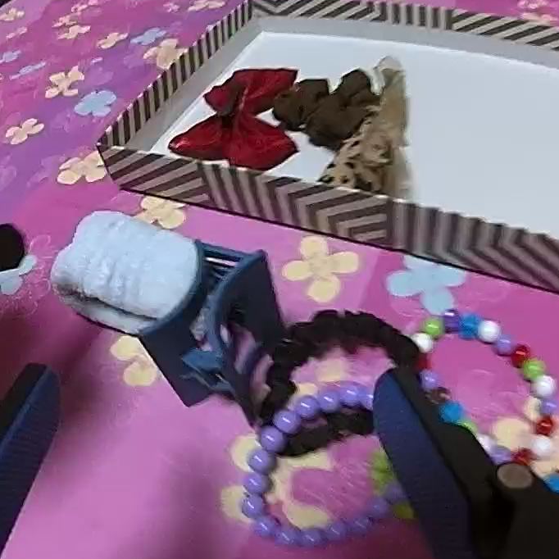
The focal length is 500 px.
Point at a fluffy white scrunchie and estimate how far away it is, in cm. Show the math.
Pixel: (129, 274)
Opposite edges: (105, 326), (147, 223)
Span in the image = √((147 − 105)² + (326 − 223)²) = 111 px
True span ≈ 5.5 cm
Distance = focal length × true span ÷ span in the image = 500 × 5.5 ÷ 111 = 24.8 cm
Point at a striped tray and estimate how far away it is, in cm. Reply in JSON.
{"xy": [408, 230], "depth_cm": 22.0}
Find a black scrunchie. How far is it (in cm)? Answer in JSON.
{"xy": [338, 352], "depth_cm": 21.2}
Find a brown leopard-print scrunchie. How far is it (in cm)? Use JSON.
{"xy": [355, 126], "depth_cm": 26.7}
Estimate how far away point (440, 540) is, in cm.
7.1
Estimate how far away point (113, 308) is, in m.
0.24
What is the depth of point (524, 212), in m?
0.23
